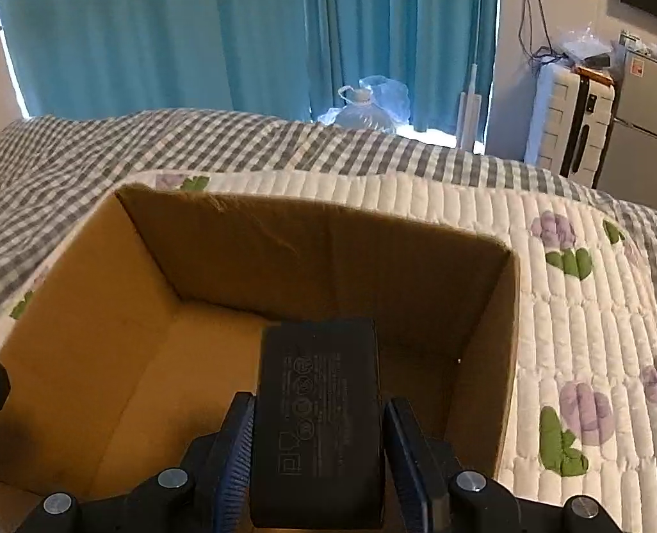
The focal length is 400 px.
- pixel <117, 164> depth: 415 mm
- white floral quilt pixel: <579, 321>
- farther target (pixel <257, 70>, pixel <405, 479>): Pixel <257, 70>
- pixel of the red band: Not in this picture
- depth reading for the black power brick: 111 mm
